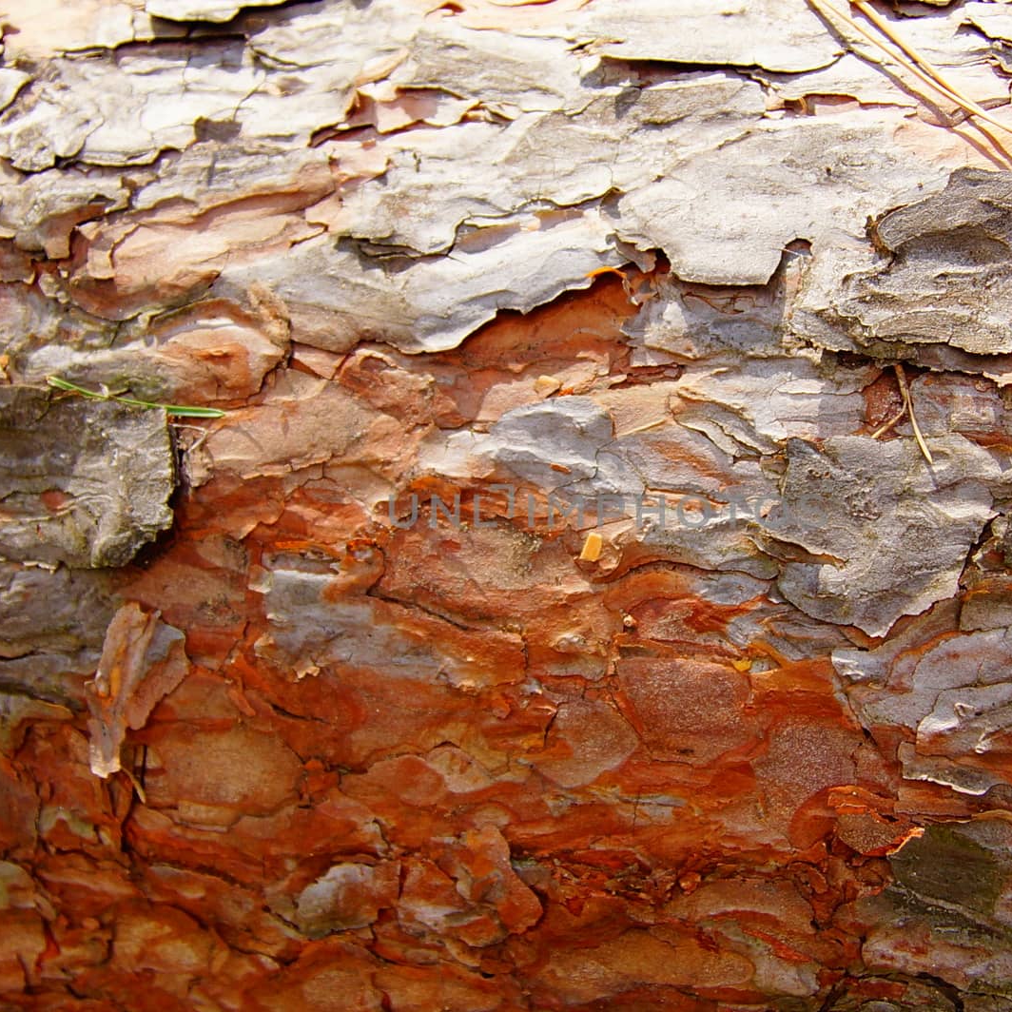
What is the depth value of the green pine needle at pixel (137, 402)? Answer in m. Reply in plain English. From the viewpoint of this photo, the green pine needle at pixel (137, 402) is 0.345 metres away.
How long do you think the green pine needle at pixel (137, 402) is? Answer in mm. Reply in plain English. The true length of the green pine needle at pixel (137, 402), not its pixel size, is 42 millimetres.
